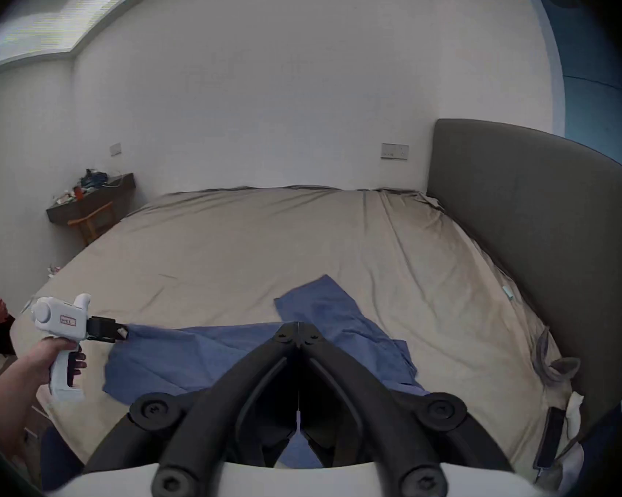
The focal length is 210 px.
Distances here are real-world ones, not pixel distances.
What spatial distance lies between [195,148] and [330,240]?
1.136 metres

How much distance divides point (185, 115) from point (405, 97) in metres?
1.390

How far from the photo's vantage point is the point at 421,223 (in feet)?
2.826

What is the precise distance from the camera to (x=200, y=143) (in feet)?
3.701

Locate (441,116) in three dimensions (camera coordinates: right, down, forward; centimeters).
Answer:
(82.6, -80.2, 95.2)

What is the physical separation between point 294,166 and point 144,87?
4.327 feet

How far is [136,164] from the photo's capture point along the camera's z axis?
46.96 inches

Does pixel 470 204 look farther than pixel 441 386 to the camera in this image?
Yes

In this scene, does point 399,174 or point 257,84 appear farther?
point 399,174

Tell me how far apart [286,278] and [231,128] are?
3.457 feet

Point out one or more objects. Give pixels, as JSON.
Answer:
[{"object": "grey headboard", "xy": [535, 242]}, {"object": "cluttered desk", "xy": [91, 197]}]

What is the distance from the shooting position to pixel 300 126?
107.5 cm

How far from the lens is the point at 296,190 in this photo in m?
1.239

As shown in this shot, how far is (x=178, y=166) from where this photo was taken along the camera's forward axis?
1.216m

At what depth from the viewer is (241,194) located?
1195 millimetres

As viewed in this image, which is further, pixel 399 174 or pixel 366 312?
pixel 399 174

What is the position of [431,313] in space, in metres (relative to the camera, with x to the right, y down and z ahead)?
(0.300, 0.163, 0.448)

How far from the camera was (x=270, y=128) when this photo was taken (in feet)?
3.558
